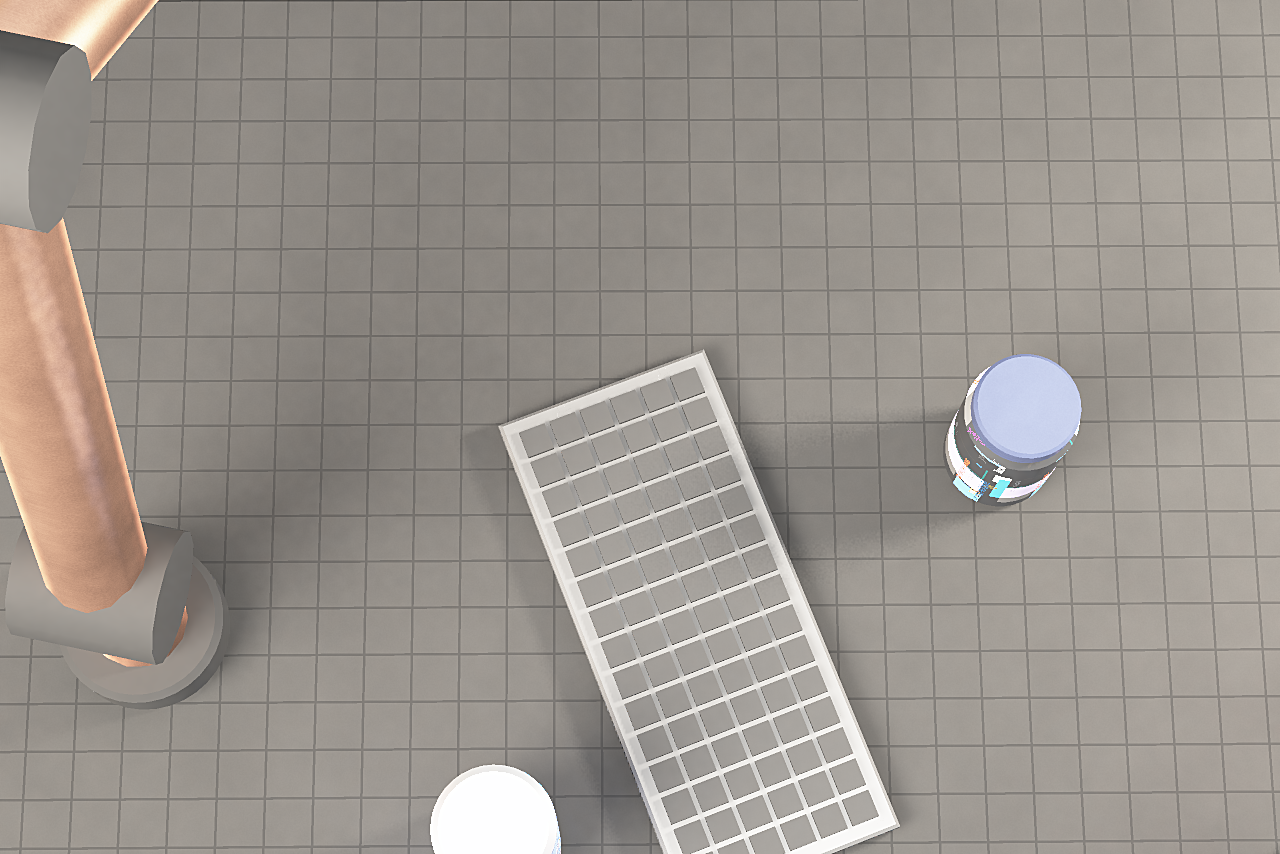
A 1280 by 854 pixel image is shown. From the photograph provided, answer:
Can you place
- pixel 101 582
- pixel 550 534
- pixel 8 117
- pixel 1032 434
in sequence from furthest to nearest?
pixel 550 534 > pixel 1032 434 > pixel 101 582 > pixel 8 117

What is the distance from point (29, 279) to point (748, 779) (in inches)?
22.52

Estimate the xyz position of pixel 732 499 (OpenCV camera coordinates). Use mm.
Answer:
(54, 42, 1444)

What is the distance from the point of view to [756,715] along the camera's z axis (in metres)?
1.412

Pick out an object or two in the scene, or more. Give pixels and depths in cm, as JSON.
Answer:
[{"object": "keyboard", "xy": [696, 620], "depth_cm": 142.9}]

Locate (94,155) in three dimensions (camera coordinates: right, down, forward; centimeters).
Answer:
(-33.2, -16.5, 151.0)

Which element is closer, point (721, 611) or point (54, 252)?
point (54, 252)

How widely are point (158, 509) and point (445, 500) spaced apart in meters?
0.168

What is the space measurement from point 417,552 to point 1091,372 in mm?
415

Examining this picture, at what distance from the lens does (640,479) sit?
1.449m

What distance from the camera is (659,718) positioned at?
55.56 inches

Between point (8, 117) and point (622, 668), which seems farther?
point (622, 668)

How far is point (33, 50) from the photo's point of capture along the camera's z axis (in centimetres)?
91.4

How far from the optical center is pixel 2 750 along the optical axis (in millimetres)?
1419

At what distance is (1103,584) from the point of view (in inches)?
57.14

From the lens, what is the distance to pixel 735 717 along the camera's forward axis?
141.5 cm

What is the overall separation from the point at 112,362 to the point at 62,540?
303mm

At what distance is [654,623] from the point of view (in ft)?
4.675
